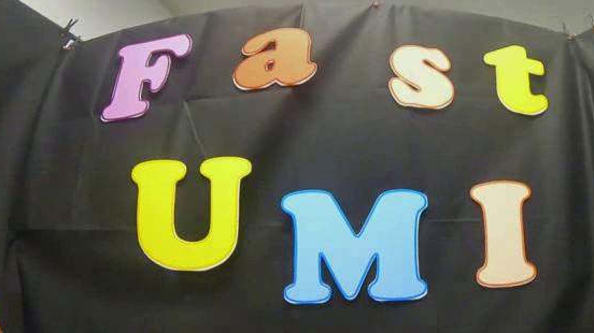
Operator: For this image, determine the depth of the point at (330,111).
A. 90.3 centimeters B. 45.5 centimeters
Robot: A.
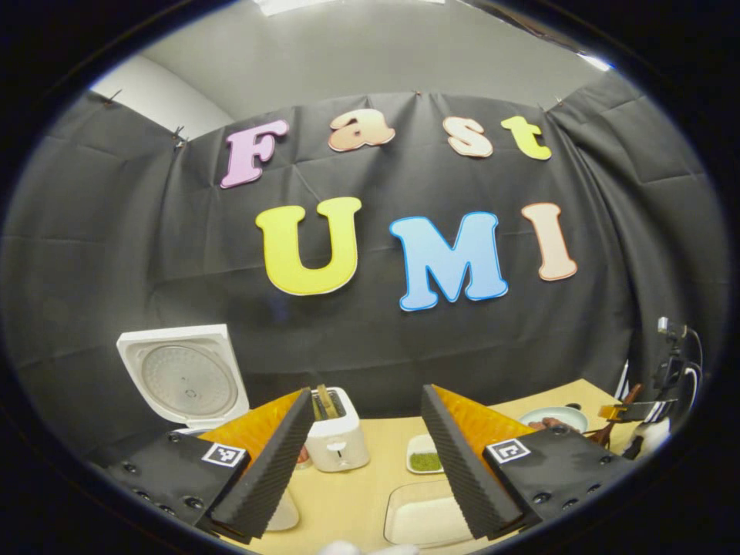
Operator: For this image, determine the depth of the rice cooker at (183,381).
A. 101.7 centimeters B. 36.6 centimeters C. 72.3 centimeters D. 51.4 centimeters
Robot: B.
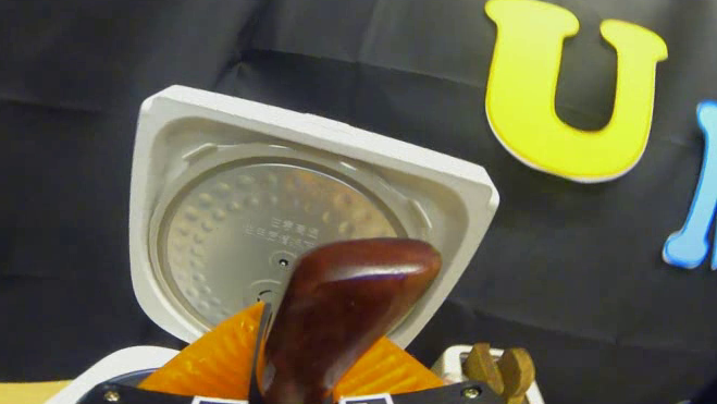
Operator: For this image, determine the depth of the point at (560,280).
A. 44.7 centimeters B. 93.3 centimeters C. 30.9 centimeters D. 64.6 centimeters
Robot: A.
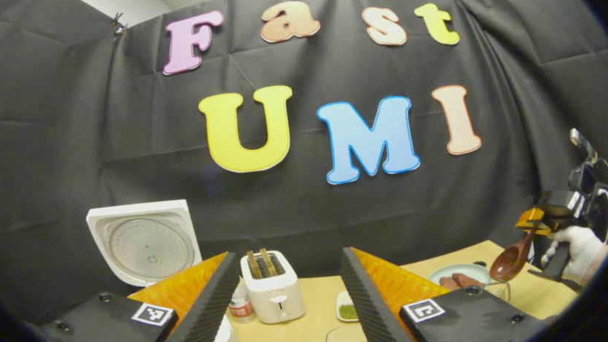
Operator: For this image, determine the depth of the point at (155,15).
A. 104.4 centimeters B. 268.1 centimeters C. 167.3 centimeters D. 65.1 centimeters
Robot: C.
